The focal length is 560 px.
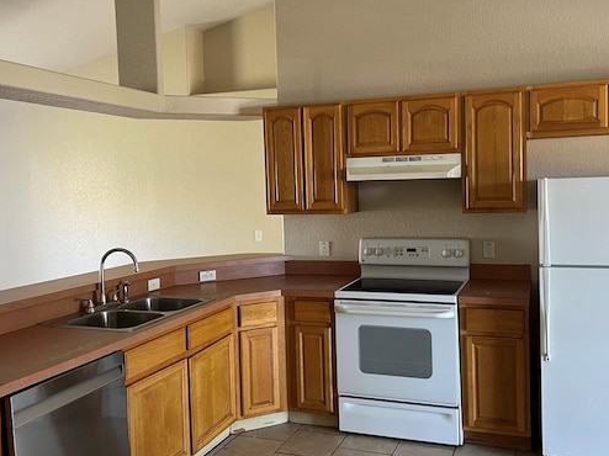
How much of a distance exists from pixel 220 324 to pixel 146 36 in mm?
1965

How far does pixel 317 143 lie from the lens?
374cm

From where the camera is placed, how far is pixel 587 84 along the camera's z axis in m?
3.05

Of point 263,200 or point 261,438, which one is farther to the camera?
point 263,200

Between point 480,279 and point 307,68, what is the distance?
1919 mm

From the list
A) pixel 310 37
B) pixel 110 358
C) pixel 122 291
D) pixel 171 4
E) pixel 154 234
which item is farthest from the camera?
pixel 154 234

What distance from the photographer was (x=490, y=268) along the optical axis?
3.62 m

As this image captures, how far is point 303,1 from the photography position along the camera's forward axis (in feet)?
13.2

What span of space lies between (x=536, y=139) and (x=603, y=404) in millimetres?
1596

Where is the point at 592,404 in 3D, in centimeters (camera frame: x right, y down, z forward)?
(147, 90, 281)

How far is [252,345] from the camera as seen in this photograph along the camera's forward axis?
351 centimetres

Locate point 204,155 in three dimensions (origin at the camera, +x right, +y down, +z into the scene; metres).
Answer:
(-1.11, -0.80, 6.28)

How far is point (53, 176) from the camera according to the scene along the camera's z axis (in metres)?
7.05

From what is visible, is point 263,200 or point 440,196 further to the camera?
point 263,200

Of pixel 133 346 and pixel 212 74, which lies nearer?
pixel 133 346

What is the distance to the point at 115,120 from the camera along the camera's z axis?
6.58m

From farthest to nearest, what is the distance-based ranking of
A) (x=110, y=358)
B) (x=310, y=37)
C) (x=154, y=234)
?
(x=154, y=234)
(x=310, y=37)
(x=110, y=358)

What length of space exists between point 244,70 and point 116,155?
182 centimetres

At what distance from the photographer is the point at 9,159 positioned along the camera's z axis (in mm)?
7364

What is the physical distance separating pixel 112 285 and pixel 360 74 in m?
2.14

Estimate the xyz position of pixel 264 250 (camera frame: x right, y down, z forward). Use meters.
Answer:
(-0.44, 0.25, 6.24)

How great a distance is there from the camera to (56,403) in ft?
7.08

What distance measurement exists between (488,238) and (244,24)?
3884 mm
